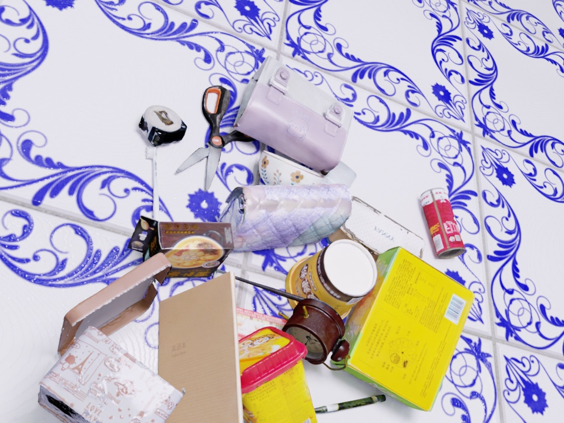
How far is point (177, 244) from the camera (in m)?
0.741
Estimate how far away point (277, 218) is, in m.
0.817
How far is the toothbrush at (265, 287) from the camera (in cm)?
81.7
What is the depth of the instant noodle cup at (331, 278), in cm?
84.9
